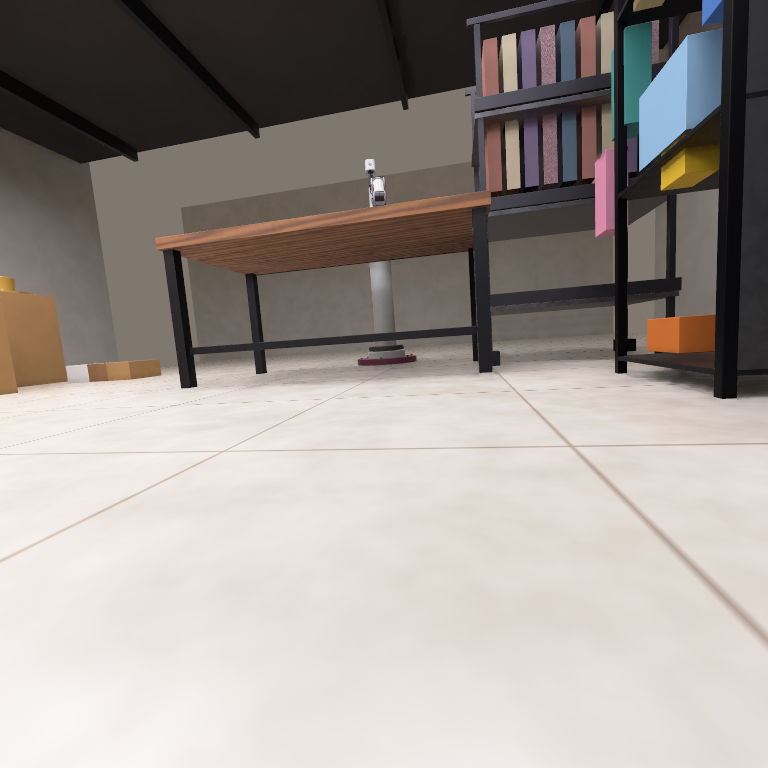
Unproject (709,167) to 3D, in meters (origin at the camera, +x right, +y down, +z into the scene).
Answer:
(0.822, -0.547, 0.967)

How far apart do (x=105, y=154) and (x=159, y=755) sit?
7925 mm

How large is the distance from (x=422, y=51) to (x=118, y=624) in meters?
5.52

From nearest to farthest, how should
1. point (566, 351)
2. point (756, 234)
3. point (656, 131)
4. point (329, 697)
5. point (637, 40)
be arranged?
point (329, 697), point (756, 234), point (656, 131), point (637, 40), point (566, 351)

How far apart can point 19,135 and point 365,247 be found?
6.22 meters

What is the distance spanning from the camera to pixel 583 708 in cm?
18.4

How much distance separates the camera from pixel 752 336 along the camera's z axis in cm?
82.4

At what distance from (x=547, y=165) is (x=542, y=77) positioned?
1.433 ft

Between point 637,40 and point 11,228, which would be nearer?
point 637,40

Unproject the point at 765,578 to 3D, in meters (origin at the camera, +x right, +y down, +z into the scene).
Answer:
(0.264, 0.135, 0.265)

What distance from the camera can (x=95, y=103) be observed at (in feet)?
15.33

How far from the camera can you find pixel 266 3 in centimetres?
348.6

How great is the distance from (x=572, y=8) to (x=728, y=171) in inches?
179.92

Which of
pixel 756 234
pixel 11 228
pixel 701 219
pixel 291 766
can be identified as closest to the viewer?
pixel 291 766

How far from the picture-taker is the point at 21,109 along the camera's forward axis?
4.68m

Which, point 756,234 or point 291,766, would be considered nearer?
point 291,766

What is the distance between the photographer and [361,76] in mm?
4533

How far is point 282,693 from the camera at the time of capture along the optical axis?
8.02 inches

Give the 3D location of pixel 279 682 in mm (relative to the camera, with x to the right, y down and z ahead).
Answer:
(-57, 164, 211)

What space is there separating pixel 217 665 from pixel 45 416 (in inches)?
62.71

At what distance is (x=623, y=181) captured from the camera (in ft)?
4.35

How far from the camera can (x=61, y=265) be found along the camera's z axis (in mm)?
5689

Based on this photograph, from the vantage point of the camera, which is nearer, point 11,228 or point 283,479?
point 283,479
